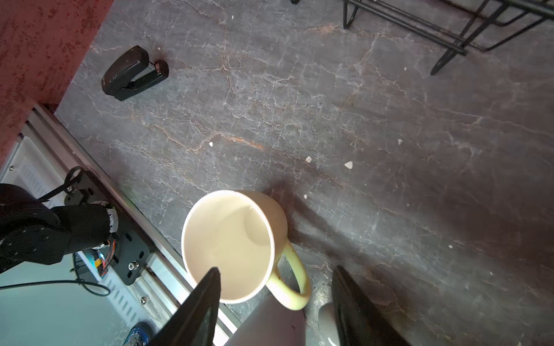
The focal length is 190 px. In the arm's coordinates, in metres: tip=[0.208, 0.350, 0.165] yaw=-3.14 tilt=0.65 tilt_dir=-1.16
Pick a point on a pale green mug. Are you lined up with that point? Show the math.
Pale green mug: pixel (227, 245)
Spot straight below the gripper: (310, 229)
Error right in the picture ≈ -0.082 m
Error up in the picture ≈ -0.012 m
Picture right, in the arm's axes = (cos(yaw), sin(yaw)) = (cos(-3.14), sin(-3.14)) = (-1.000, -0.002)
Picture up, in the arm's axes = (-sin(yaw), cos(yaw)) = (0.002, -1.000)
Move = error right × picture right + error up × picture up = -0.082 × (-1.000, -0.002) + (-0.012) × (0.002, -1.000) = (0.082, 0.012) m
Target = tip + move = (0.208, 0.350) + (0.082, 0.012) = (0.290, 0.362) m
Distance to move = √(0.082² + 0.012²) = 0.083 m
Lined up (within 0.02 m)? 0.083 ≥ 0.02, so no
